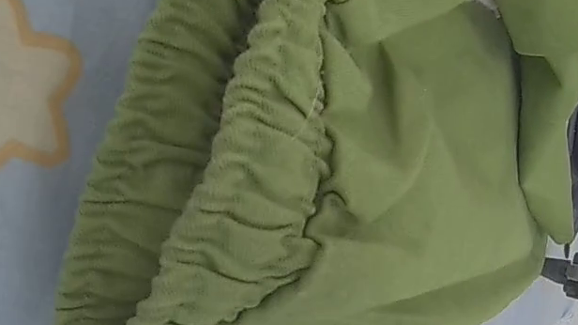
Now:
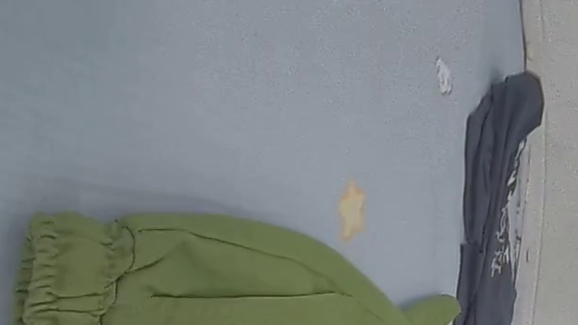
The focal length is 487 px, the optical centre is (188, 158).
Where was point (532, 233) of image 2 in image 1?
out of view
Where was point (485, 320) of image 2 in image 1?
out of view
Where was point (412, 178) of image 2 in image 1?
out of view
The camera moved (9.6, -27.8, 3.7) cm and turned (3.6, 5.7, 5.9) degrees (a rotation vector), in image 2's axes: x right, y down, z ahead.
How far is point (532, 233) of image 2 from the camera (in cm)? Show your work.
Same point in image 1: out of view, so can't triangulate
Depth by eye ≈ 79.7 cm
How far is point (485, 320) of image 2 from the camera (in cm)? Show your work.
Same point in image 1: out of view, so can't triangulate
Depth by eye ≈ 54.5 cm
